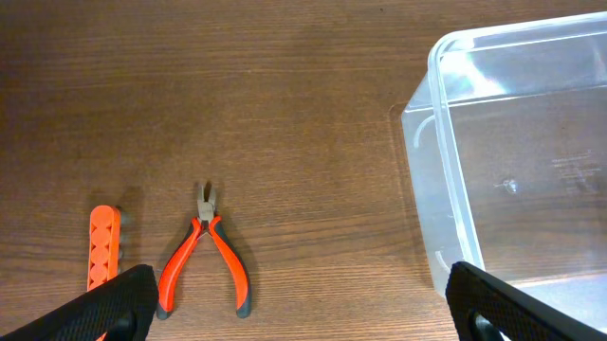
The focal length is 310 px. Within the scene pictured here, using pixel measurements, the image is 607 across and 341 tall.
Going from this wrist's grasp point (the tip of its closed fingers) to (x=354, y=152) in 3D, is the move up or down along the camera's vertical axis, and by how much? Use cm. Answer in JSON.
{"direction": "up", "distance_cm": 5.0}

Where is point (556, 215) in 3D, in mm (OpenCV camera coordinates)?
(216, 38, 263)

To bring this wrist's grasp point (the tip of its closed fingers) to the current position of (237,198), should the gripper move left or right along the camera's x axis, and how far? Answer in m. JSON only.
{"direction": "left", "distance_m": 0.058}

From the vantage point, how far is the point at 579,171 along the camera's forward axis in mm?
269

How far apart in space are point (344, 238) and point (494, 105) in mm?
184

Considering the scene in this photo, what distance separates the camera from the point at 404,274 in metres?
0.254

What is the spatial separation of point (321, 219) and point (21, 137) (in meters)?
0.284

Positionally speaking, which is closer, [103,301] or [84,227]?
[103,301]

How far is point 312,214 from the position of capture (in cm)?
26.4

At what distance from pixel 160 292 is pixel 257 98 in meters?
0.184

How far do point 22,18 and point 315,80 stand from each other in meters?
0.298

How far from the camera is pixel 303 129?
27.9 cm

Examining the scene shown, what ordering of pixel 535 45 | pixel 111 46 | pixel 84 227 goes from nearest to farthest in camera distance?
pixel 535 45
pixel 84 227
pixel 111 46

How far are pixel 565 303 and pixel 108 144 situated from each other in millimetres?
414

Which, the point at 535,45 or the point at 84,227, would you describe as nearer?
the point at 535,45

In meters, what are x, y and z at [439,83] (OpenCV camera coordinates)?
(0.078, -0.051, 0.179)

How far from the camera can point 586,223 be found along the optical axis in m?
0.261

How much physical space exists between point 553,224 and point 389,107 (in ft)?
0.565

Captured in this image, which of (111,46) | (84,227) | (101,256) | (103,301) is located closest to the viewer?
(103,301)

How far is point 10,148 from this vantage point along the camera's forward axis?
10.94 inches

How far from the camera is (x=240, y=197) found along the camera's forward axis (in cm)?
26.7

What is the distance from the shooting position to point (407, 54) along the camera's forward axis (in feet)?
0.958

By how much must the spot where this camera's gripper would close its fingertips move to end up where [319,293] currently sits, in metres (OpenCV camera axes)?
(0.012, 0.066, 0.157)

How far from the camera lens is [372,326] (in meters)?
0.247

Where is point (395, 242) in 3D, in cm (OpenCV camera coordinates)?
(7.6, 6.0, 25.9)

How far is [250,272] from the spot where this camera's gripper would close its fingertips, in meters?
0.174

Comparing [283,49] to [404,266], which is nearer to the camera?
[404,266]
